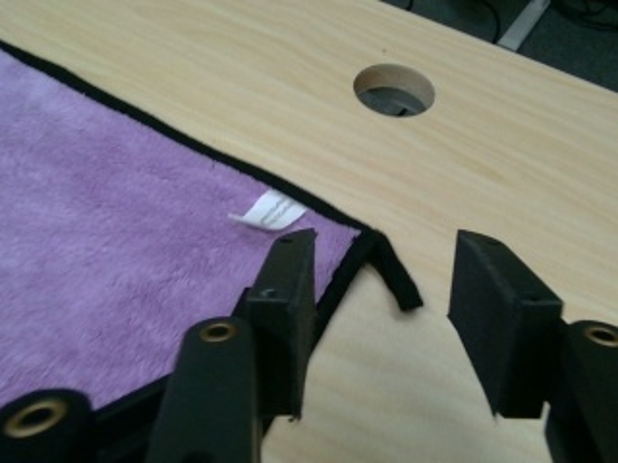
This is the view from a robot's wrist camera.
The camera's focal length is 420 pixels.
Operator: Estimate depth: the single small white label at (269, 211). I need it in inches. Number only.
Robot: 7.6
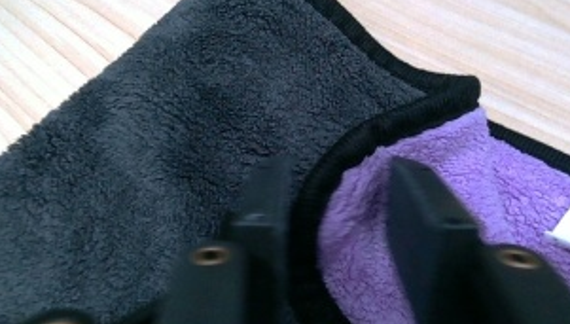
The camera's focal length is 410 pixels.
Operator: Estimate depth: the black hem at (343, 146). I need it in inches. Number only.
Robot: 3.9
